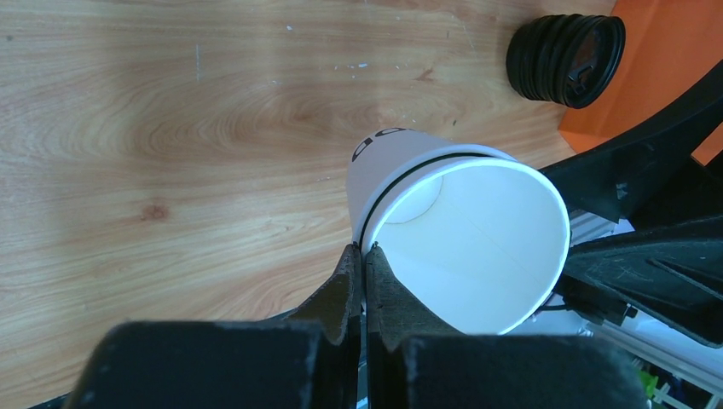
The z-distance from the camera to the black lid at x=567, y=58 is 0.362m.
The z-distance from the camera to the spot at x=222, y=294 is 0.296m.
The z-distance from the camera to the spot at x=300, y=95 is 0.288m.
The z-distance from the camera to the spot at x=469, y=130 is 0.416m.
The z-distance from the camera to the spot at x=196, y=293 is 0.283m.
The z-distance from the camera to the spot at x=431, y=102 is 0.370m.
